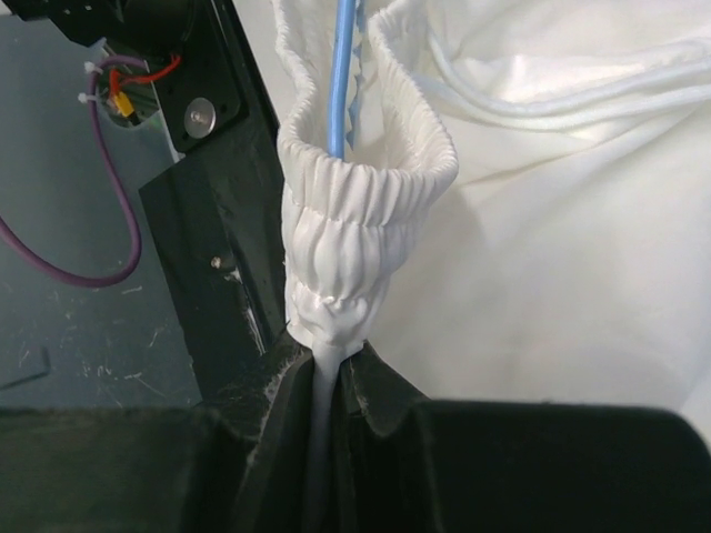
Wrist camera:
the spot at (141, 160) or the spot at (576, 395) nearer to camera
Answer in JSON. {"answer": "spot at (576, 395)"}
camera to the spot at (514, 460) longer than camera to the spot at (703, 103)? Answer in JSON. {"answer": false}
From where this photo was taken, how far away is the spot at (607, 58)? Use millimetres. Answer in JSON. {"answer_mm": 239}
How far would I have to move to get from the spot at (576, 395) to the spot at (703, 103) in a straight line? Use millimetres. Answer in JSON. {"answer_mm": 156}
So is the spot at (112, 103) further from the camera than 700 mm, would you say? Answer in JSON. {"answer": false}
